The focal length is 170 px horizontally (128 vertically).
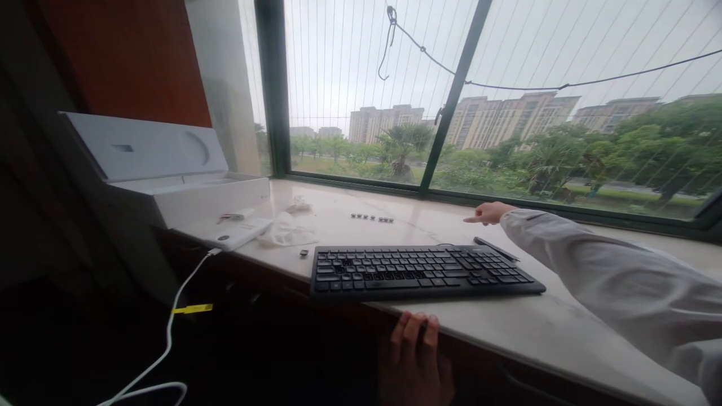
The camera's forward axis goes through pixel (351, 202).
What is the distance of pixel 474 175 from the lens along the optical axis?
4519 mm

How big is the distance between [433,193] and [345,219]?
0.520 metres

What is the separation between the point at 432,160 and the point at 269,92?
0.996 metres

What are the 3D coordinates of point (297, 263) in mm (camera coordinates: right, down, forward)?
(-109, 164, 352)

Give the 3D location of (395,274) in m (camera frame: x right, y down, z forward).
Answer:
(0.080, 0.175, 0.321)

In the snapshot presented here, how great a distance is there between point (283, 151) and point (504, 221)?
3.858 feet

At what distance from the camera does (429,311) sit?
0.259 meters

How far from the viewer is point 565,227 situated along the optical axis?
27.8cm

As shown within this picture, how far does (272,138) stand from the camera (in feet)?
3.550

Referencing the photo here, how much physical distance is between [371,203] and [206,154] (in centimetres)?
70.5

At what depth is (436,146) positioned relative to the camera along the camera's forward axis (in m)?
0.773

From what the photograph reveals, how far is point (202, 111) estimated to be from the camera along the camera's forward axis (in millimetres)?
624

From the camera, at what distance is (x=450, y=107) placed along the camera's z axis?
2.241 ft

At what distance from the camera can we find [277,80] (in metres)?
0.932

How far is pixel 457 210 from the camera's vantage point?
2.676ft

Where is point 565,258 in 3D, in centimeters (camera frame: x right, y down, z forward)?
(32.4, 11.3, 26.3)

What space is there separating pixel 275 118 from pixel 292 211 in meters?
0.825

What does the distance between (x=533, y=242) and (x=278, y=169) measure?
48.75 inches
